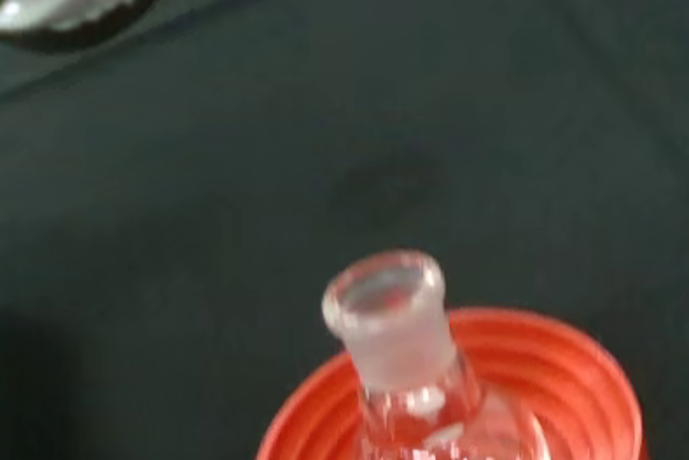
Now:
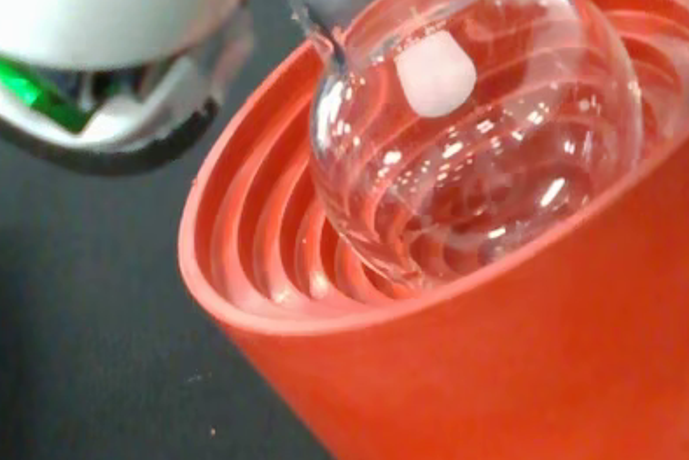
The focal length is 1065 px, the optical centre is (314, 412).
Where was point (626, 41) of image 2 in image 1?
[550, 431]
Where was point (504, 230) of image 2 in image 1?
out of view
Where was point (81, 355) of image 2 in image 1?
out of view
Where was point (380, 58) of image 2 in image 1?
[405, 437]
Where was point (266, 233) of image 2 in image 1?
out of view
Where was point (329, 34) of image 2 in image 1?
[377, 414]
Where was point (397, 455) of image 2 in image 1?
out of view
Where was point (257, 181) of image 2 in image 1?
[303, 448]
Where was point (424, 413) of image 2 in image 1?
out of view
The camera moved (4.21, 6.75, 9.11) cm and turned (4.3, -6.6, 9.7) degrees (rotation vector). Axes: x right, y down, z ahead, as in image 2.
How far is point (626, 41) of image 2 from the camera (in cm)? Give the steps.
Match in image 1: (550, 431)
Lens distortion: small
Without the rotation = (550, 431) rotated by (-4.3, 6.6, -9.7) degrees = (690, 461)
Disparity in y = 461 - 41 = 420 px
Pixels from centre = 461 - 412 = 49 px
Depth = (focal length * move down - pixels from centre * move ahead) / disparity = (1065 * 6.75 - 49 * 9.11) / 420 = (7188.75 - 446.39) / 420 = 6742.36 / 420 = 16.1 cm
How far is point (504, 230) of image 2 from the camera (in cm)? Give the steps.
Match in image 1: out of view, so can't triangulate
Depth ~ 15.2 cm
